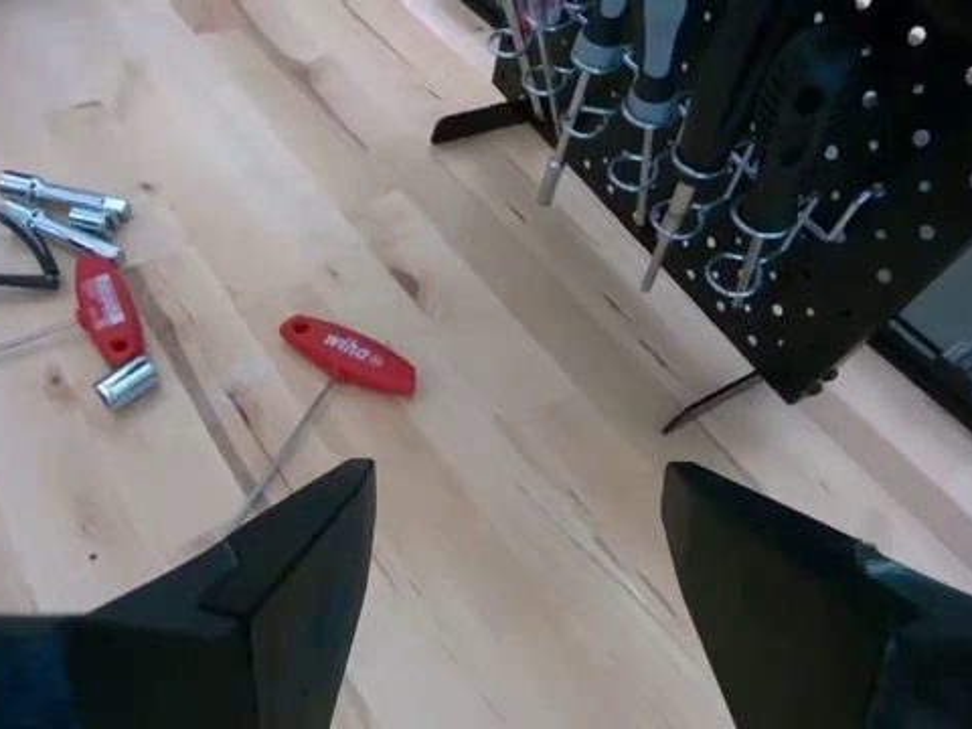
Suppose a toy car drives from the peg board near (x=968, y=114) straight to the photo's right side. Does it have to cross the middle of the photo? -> no
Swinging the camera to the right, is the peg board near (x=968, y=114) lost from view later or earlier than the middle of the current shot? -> later
